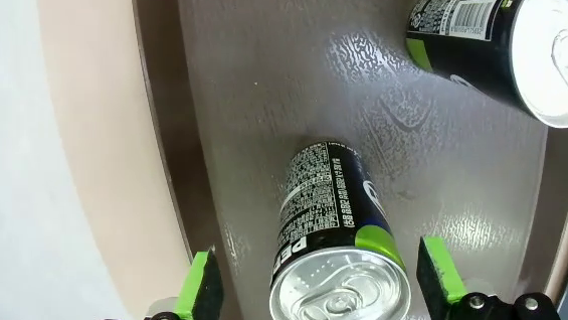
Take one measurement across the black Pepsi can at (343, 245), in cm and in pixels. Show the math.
True span ≈ 4.5 cm
Edge pixels: (277, 245), (395, 245)
Apparent span = 395 - 277 = 118 px
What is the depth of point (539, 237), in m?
0.256
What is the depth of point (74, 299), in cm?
28.4
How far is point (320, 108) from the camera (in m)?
0.222
